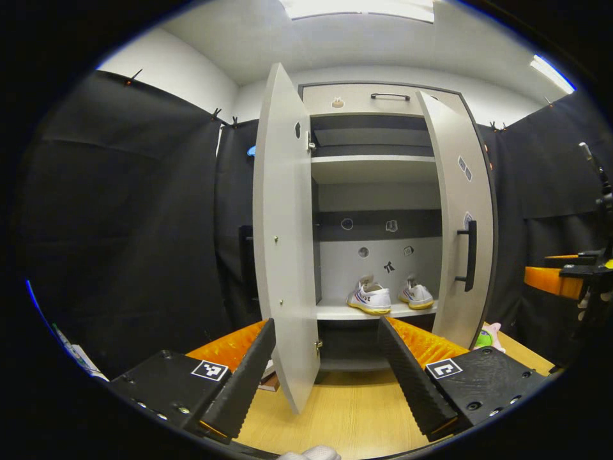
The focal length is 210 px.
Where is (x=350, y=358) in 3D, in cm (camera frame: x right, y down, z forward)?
(11.6, 42.3, 47.4)

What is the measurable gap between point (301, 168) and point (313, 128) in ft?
0.802

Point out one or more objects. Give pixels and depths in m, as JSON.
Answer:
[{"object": "pale grey shoe cabinet", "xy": [371, 99], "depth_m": 0.417}]

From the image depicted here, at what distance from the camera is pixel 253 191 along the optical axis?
0.219m

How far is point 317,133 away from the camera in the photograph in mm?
593

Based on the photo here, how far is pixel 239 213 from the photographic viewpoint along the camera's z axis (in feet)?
3.109

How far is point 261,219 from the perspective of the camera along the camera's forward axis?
217 mm

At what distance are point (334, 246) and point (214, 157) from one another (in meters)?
0.793

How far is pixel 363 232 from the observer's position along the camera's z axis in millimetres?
693

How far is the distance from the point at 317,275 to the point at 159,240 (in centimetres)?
64.3

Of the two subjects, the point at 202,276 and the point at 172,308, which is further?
the point at 202,276

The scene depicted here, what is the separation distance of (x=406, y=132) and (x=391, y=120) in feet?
0.368

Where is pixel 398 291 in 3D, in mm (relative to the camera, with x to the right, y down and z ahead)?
(332, 257, 664)

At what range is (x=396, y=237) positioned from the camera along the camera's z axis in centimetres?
67.0

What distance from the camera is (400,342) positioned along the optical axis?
0.302ft

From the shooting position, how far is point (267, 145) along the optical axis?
22.4 cm

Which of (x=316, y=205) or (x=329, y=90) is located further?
(x=316, y=205)

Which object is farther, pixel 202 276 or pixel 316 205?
pixel 202 276
